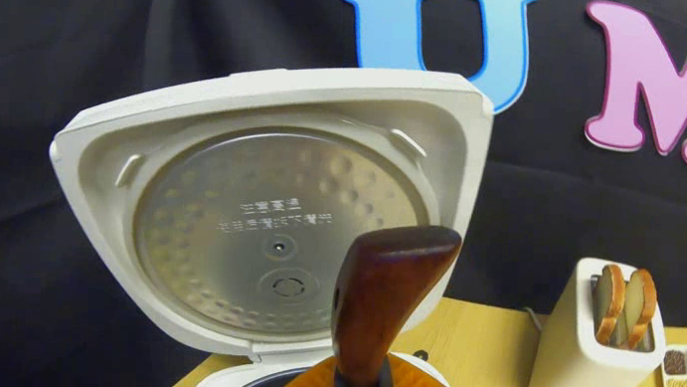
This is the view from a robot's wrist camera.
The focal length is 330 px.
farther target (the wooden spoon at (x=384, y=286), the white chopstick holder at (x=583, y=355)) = The white chopstick holder.
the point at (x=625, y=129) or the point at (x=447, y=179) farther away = The point at (x=625, y=129).
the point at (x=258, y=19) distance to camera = 446 mm.
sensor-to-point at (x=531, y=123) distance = 443 mm.
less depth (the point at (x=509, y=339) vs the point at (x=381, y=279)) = The point at (x=381, y=279).
